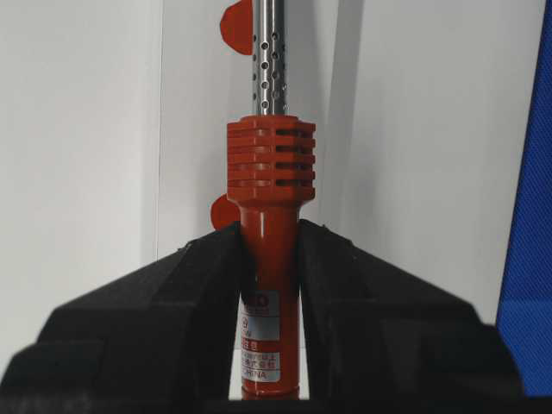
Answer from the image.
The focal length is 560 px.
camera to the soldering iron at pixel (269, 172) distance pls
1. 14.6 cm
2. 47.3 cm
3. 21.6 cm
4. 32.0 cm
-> 1
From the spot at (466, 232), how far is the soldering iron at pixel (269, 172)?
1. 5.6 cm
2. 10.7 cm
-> 2
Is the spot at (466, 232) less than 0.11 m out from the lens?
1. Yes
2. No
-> 2
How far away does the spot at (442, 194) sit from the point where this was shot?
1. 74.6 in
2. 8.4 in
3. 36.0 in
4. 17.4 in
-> 2
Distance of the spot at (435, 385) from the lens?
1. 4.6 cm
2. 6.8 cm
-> 2
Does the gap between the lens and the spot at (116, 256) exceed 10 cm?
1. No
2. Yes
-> 2
